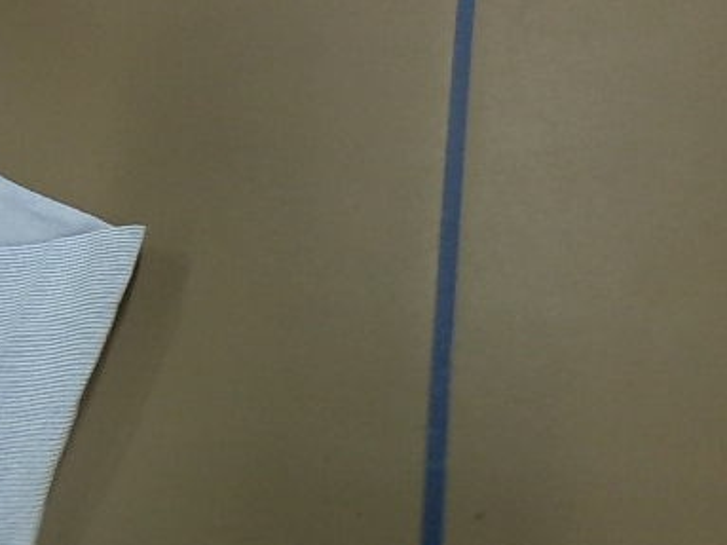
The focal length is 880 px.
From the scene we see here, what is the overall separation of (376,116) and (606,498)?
22.9 centimetres

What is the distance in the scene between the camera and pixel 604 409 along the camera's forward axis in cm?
42.6

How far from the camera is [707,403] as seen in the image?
0.428m

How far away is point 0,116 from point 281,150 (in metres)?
0.166

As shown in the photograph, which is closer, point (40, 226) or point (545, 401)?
point (545, 401)

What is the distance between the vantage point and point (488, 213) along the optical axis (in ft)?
1.531

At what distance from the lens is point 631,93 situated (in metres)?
0.495

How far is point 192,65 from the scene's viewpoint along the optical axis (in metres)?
0.504

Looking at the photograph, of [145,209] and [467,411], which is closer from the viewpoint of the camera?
[467,411]

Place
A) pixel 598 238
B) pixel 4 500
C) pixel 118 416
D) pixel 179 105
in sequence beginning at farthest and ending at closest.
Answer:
pixel 179 105 > pixel 598 238 > pixel 118 416 > pixel 4 500

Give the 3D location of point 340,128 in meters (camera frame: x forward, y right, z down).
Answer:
(0.487, -0.013, -0.079)

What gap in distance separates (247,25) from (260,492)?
0.270 meters

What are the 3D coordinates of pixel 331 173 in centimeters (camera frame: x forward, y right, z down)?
(47.6, -1.8, -5.3)

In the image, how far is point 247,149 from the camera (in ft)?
1.581

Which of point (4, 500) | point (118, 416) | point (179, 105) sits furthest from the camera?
point (179, 105)

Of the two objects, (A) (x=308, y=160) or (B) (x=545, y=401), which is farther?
(A) (x=308, y=160)

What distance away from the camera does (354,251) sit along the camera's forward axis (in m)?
0.458

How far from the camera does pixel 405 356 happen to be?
43.6 cm

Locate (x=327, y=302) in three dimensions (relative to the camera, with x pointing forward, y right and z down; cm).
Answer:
(44.7, -1.8, 1.5)

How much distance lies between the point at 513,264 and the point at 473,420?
0.276 feet

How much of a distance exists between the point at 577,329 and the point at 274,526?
0.577 ft

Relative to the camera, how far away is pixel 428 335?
1.445 feet

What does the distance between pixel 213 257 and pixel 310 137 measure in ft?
0.286
